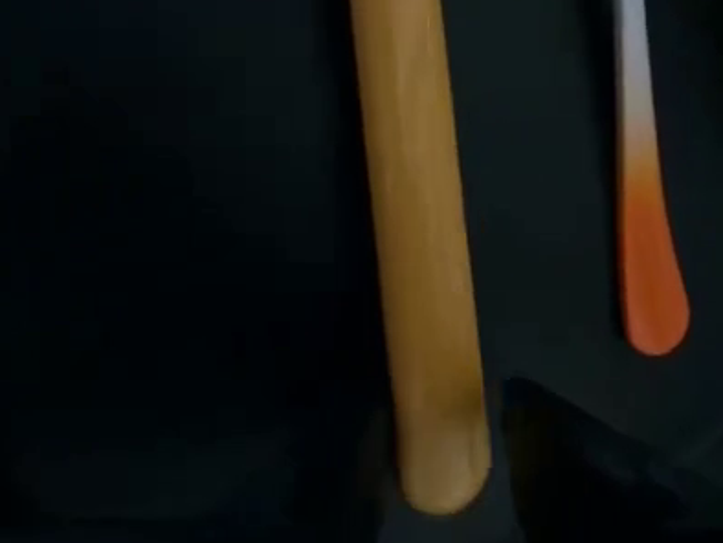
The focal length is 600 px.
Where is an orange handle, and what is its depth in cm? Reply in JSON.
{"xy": [415, 182], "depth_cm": 9.1}
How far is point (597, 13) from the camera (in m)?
0.109
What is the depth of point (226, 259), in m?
0.098
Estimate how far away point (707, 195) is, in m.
0.134
